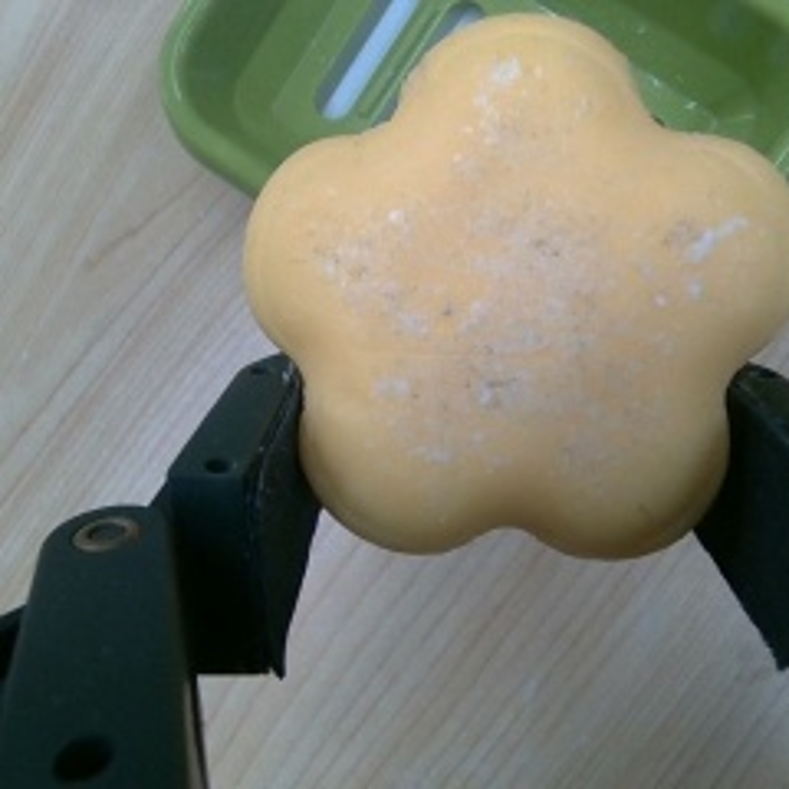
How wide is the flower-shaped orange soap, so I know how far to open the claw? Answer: 5.3 cm.
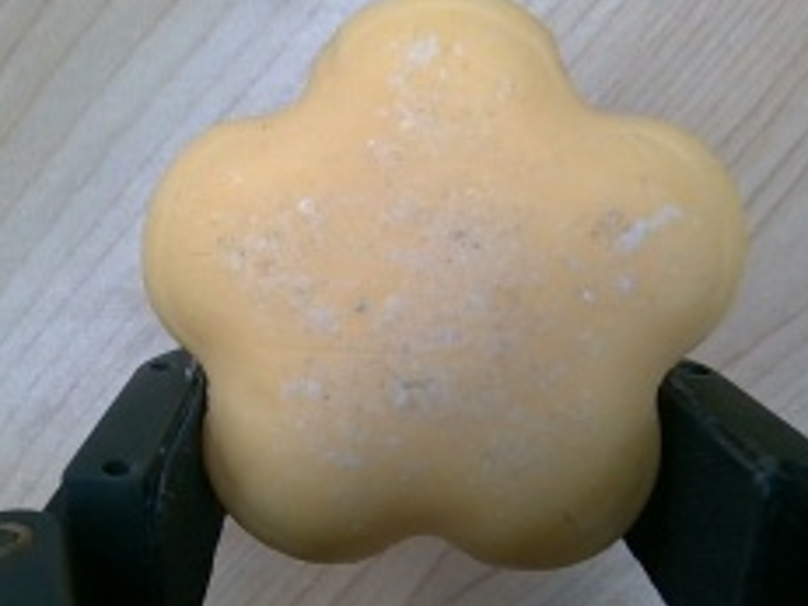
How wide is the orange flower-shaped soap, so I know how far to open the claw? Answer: 5.3 cm.
